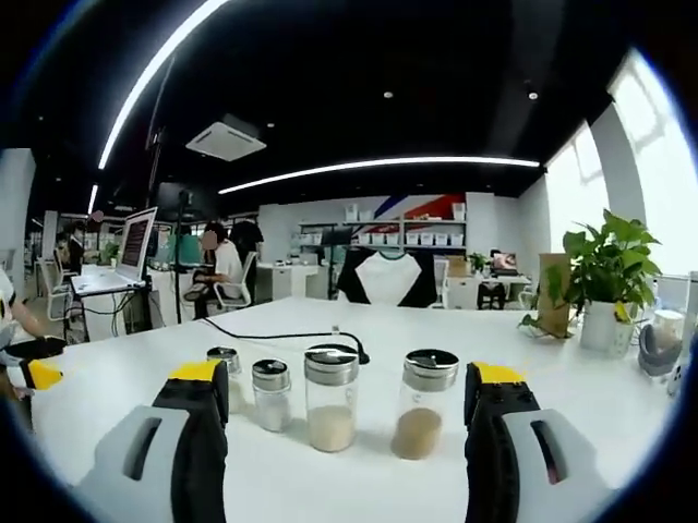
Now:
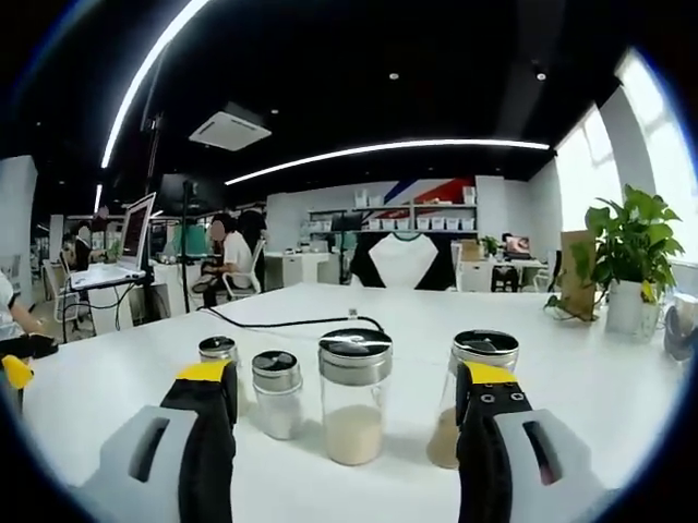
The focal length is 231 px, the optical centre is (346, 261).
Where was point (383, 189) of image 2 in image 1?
[374, 203]
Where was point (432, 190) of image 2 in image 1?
[422, 205]
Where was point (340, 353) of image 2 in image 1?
[320, 362]
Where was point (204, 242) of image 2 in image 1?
[197, 251]
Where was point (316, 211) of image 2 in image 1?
[307, 224]
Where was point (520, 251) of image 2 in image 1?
[507, 267]
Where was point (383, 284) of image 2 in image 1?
[368, 301]
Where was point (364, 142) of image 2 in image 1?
[356, 157]
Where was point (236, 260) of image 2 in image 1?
[227, 271]
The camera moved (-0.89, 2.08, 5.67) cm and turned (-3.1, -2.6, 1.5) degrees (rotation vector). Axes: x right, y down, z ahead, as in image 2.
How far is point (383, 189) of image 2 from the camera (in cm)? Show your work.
Same point in image 1: (374, 203)
Lens distortion: small
With the camera's turn undone = (374, 203) rotated by (3.1, 2.6, -1.5) degrees = (383, 188)
Disparity in y = 188 - 189 = -1 px, too small to triangulate
Depth by eye ~ 490.3 cm
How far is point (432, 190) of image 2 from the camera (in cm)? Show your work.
Same point in image 1: (422, 205)
Lens distortion: too large to triangulate
Depth by eye ~ 452.2 cm
